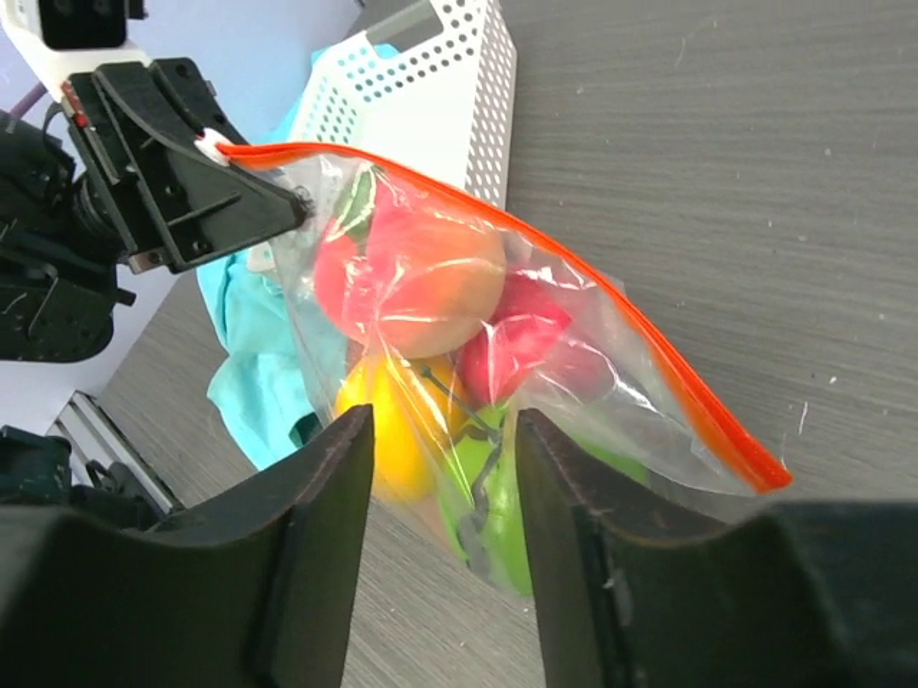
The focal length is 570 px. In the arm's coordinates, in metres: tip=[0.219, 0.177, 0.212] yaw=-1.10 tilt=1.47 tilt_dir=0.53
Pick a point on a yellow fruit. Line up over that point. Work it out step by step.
Yellow fruit: at (419, 416)
Spot straight below the gripper: (645, 566)
Error right in the image ~ -0.032 m
Error up in the image ~ 0.024 m
Image right, in the arm's axes = (cos(yaw), sin(yaw)) = (cos(-1.10), sin(-1.10)) = (0.454, -0.891)
Image up, in the arm's axes = (-sin(yaw), cos(yaw)) = (0.891, 0.454)
Move = error right * image right + error up * image up = -0.032 * (0.454, -0.891) + 0.024 * (0.891, 0.454) = (0.007, 0.039) m
Goal = tip + move = (0.219, 0.177) + (0.007, 0.039) = (0.226, 0.216) m
Distance to move = sqrt(0.007**2 + 0.039**2) = 0.040 m
Already lined up (within 0.02 m)? 0.040 >= 0.02, so no
